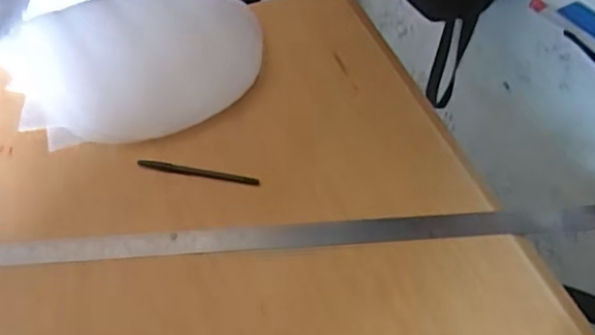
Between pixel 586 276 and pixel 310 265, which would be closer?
pixel 310 265

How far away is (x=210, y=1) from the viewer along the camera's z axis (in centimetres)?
82.7

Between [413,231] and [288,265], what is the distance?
0.14m

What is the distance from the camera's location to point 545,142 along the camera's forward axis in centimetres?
103.9

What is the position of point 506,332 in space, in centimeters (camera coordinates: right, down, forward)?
(20.1, 16.0, 60.5)

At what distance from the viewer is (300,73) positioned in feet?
2.49

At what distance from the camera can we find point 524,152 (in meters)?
1.10

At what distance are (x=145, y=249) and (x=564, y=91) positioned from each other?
27.39 inches

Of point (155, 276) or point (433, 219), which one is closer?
point (155, 276)

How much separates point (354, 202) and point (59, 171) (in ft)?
1.18

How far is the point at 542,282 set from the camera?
63.9 centimetres

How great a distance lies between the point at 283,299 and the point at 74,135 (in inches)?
13.00

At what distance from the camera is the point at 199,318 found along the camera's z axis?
583 mm

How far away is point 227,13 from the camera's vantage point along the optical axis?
803mm

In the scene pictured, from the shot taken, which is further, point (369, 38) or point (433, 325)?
point (369, 38)

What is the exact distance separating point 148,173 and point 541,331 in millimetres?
452

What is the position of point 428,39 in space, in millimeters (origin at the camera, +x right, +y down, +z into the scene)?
(280, -278, 1302)

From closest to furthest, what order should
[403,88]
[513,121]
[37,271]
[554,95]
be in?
[37,271]
[403,88]
[554,95]
[513,121]

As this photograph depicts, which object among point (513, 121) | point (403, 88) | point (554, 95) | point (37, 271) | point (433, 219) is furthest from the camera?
point (513, 121)

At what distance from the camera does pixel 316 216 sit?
0.69m

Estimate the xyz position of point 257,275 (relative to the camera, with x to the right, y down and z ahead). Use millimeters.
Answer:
(-43, 113, 617)

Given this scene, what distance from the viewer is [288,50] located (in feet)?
2.54

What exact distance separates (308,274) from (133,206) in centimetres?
23.5
